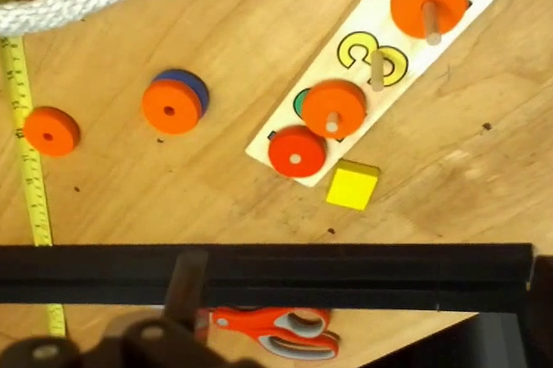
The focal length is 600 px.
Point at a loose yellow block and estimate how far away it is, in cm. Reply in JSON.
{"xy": [353, 184], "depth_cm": 40.2}
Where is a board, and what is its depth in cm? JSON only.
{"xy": [323, 68], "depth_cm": 34.1}
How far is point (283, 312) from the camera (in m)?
0.52
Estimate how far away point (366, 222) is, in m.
0.44
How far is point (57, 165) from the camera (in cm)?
44.7
